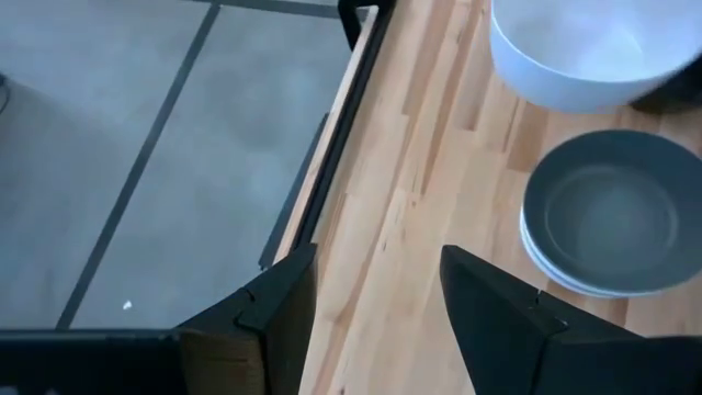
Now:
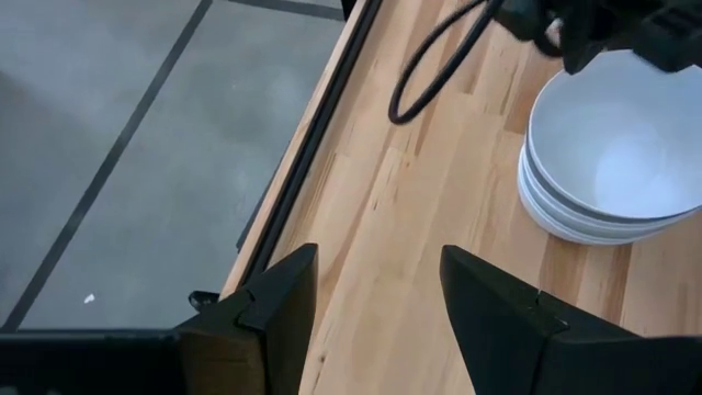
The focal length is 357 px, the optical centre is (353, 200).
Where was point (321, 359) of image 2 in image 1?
[341, 391]
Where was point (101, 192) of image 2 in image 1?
[130, 202]
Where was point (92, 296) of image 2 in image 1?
[129, 303]
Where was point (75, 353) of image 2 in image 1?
on the gripper
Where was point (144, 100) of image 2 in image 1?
[163, 110]
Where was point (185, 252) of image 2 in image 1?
[213, 258]
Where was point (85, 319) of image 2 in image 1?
[126, 323]
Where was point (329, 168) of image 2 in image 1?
[340, 209]
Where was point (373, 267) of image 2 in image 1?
[384, 305]
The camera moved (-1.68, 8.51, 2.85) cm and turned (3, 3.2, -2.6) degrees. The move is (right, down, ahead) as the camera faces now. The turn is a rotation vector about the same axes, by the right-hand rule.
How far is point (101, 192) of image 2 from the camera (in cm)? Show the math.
In image 1: (130, 202)
Lens distortion: small
Without the rotation = (130, 202) rotated by (-3, -3.2, 2.6) degrees = (101, 210)
Shift in y = 210 - 192 = 18 px
Pixels from centre = 210 - 200 = 10 px
Depth = (focal length * move down - pixels from centre * move ahead) / shift = (357 * 8.51 - 10 * 2.85) / 18 = (3038.07 - 28.5) / 18 = 3009.57 / 18 = 167.2 cm
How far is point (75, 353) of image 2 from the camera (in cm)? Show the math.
In image 1: it moves with the camera, so can't triangulate
Estimated depth ≈ 3.5 cm
